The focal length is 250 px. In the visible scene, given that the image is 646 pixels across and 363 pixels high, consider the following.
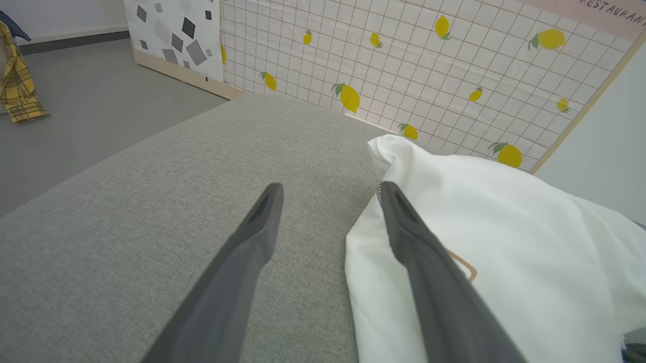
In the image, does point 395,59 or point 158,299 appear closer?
point 158,299

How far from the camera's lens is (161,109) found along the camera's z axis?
98.3 centimetres

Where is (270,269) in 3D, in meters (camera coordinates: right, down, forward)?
(-0.037, 0.071, 0.184)

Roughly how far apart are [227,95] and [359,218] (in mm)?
1049

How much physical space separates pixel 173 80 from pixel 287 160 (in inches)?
46.82

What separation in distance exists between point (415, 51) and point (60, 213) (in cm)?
85.3

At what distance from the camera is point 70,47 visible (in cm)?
127.0

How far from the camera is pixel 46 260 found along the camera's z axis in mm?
167

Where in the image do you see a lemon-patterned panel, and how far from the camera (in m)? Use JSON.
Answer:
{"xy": [404, 61], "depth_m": 0.780}

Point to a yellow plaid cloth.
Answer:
(17, 75)

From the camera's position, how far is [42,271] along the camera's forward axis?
161 millimetres

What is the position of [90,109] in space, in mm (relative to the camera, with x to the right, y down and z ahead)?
(-862, -238, 906)

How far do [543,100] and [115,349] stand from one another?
0.99 metres

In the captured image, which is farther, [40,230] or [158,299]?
[40,230]

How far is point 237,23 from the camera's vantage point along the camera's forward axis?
91.5 centimetres

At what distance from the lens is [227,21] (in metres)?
0.93

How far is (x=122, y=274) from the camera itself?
0.17 m

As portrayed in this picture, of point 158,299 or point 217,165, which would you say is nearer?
point 158,299

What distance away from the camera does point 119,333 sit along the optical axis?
0.14 m
